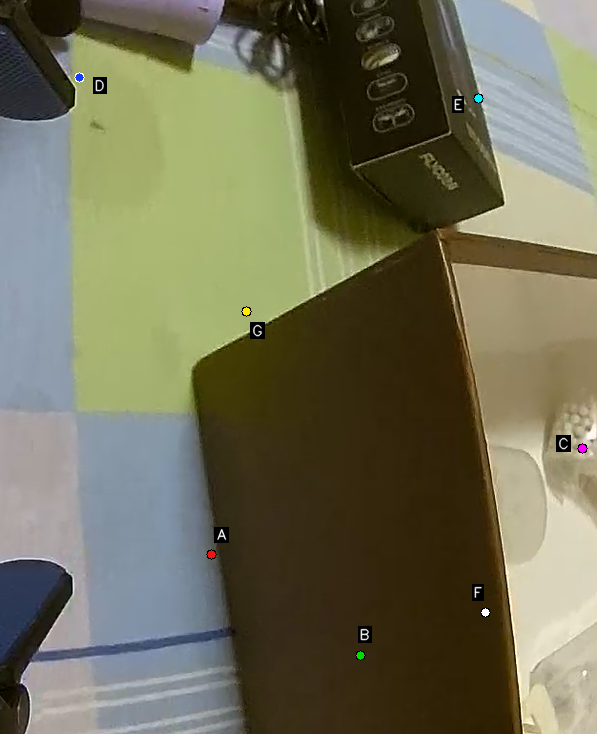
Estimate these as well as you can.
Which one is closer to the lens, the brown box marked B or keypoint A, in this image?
the brown box marked B
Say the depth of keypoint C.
33.1 cm
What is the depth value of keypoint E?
31.3 cm
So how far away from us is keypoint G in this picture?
26.2 cm
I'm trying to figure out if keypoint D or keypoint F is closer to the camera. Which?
keypoint F
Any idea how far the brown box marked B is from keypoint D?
21.7 cm
